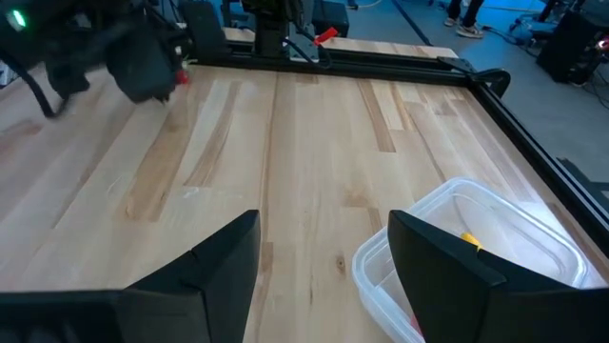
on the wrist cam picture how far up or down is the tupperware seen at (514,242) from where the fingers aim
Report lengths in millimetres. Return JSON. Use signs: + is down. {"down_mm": 123}
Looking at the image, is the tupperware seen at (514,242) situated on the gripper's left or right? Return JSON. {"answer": "right"}
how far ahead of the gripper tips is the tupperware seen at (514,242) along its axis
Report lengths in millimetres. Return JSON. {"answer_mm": 169}
